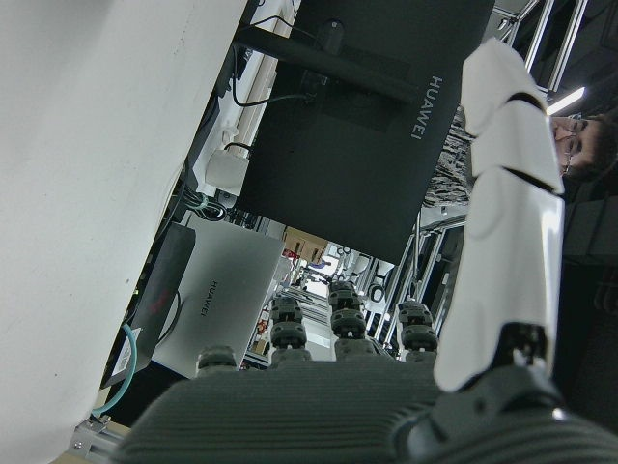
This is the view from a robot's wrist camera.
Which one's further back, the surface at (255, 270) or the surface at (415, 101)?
The surface at (255, 270) lies farther out.
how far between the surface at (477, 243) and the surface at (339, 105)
28.2 inches
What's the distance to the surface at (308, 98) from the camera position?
I'd say 30.4 inches.
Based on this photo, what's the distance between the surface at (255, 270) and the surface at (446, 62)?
Around 19.9 inches, point to point.
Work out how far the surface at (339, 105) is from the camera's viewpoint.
Around 30.4 inches.
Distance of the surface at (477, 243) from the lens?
I'd say 3.5 inches.
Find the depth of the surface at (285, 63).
Approximately 31.0 inches.
